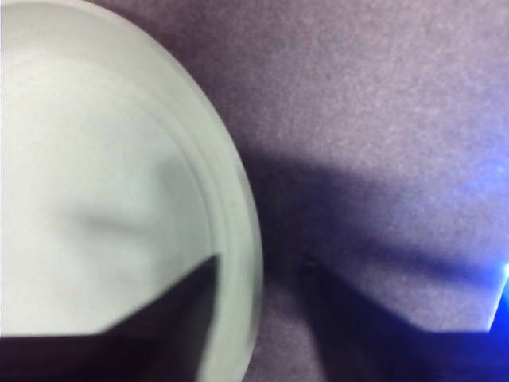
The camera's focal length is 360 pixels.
Seen from the wrist camera, the cream-white round plate @ (126, 187) is offset from the fingertips by 55 millimetres left.
Seen from the wrist camera, the cream-white round plate @ (126, 187) sits off the gripper axis vertically, at 22 millimetres up.
The along-axis distance from the fingertips to the cream-white round plate @ (126, 187) works out to 24 millimetres.
